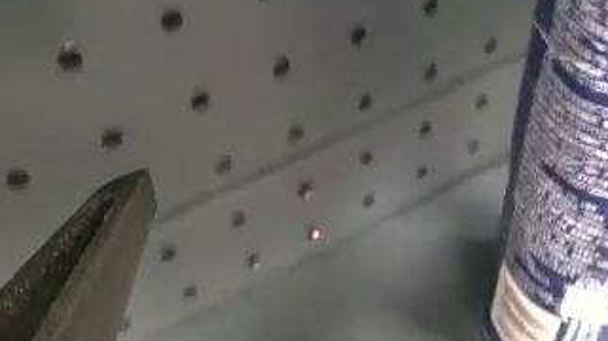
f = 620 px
| 3D dist pixel x=427, y=215 to pixel x=143, y=10 | 14.0cm |
| camera range to pixel x=143, y=10 | 14.4cm |
| camera-to-pixel x=205, y=256 distance | 20.6cm |
